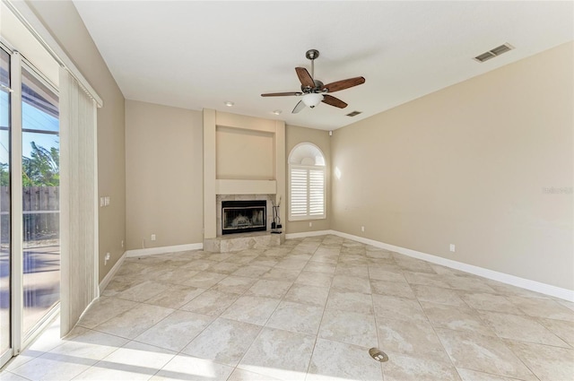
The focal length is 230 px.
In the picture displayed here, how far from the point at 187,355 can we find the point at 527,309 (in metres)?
3.69

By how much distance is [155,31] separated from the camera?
2.64m

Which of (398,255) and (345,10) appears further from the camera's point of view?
(398,255)

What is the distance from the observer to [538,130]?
3094 millimetres

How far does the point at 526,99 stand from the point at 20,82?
5806mm

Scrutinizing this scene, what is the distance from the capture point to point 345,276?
3.65 meters

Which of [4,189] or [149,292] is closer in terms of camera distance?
[4,189]

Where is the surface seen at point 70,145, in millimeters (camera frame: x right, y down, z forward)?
(-2061, -427, 2158)

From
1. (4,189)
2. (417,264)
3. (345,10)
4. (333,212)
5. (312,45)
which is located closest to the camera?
(4,189)

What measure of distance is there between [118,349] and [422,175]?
203 inches

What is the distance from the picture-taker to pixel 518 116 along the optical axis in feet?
10.7

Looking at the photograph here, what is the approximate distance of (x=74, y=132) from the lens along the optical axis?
88.1 inches

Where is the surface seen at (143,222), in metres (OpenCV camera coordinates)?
(-2.98, 0.67, 4.70)

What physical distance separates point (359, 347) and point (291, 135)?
5.24 m

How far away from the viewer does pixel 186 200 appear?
16.8ft

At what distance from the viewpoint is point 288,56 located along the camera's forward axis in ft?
10.2

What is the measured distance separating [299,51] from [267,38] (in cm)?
46

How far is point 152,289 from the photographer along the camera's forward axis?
3.14 meters

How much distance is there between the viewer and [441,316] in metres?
2.50

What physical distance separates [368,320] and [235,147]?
4.57 m

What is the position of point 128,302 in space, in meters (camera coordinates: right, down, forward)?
(-1.93, 1.37, 2.76)

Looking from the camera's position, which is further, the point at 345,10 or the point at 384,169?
the point at 384,169

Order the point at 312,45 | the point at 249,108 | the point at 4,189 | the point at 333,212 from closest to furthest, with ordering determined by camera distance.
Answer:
the point at 4,189, the point at 312,45, the point at 249,108, the point at 333,212
